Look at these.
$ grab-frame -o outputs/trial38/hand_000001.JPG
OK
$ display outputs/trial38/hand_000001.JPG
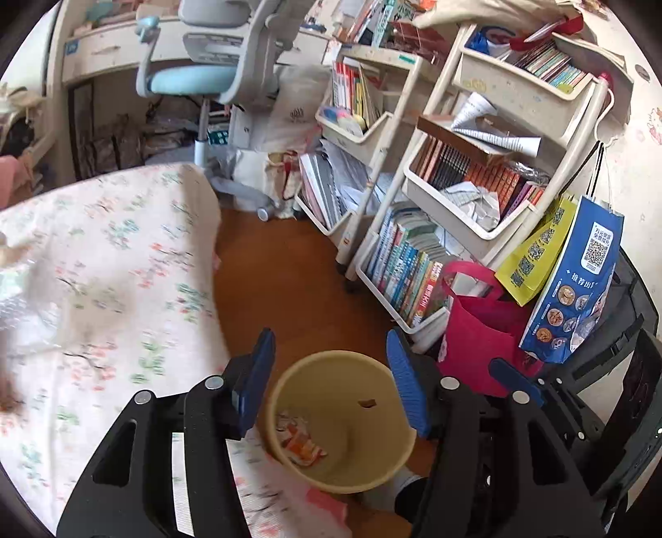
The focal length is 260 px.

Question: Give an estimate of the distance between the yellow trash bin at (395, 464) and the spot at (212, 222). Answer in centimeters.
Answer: 42.3 centimetres

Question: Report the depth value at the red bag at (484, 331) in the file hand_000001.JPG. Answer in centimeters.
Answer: 38.7 centimetres

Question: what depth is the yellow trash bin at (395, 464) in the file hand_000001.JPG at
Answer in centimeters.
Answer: 26.4 centimetres

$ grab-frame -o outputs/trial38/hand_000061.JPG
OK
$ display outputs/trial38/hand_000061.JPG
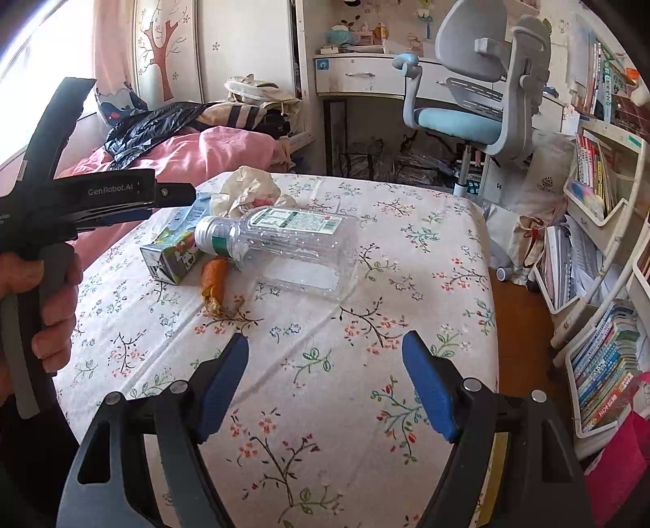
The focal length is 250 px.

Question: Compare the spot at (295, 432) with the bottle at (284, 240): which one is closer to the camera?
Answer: The spot at (295, 432)

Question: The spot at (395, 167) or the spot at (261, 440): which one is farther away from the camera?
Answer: The spot at (395, 167)

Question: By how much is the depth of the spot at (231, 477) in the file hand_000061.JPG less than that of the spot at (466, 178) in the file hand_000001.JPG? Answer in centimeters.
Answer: 38.9 centimetres

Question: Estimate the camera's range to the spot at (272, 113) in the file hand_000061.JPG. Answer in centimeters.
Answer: 85.7 centimetres

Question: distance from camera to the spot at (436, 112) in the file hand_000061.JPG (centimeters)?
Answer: 55.6 centimetres

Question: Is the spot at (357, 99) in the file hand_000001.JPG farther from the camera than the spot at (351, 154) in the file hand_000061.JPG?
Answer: No

